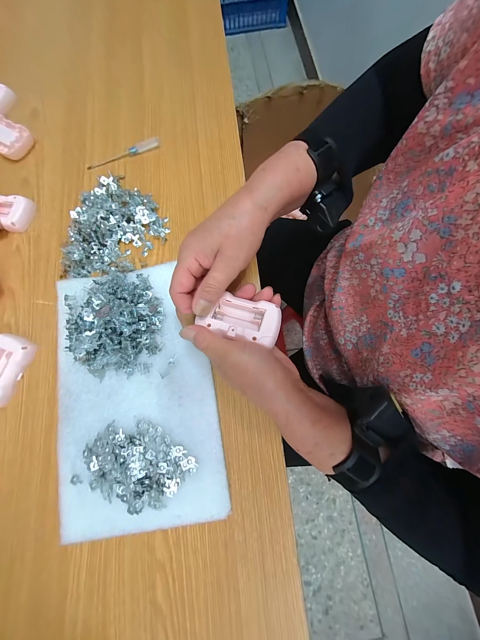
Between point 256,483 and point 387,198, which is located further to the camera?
point 256,483

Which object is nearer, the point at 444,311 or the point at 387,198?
the point at 444,311

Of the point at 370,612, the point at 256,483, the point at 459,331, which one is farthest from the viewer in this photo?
the point at 370,612

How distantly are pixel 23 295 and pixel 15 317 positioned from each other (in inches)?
1.22

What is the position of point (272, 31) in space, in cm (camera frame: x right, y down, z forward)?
(20.6, -184.0, 147.4)

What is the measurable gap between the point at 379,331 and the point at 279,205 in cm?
17.2

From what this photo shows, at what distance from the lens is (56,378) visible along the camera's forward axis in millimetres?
289

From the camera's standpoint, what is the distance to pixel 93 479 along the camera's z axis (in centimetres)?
26.1

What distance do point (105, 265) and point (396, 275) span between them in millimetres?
354

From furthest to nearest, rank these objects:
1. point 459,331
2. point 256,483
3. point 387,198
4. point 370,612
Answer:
point 370,612
point 256,483
point 387,198
point 459,331

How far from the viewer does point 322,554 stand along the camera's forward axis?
36.72 inches

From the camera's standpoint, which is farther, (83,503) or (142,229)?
(142,229)

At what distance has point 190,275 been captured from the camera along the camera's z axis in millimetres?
227

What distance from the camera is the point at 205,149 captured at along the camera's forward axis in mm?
366

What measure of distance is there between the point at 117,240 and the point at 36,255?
12.4 cm

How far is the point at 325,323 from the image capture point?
0.347 meters

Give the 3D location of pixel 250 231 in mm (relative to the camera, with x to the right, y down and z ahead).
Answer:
(10, -82, 213)

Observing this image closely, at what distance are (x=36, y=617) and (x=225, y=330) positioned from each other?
0.364m

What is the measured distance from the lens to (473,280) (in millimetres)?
164

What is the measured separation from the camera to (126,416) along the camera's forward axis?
0.275 meters

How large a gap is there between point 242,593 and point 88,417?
0.256 meters

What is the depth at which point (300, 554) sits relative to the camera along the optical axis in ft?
3.043

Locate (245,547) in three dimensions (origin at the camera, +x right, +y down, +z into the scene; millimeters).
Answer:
(6, 250, 254)
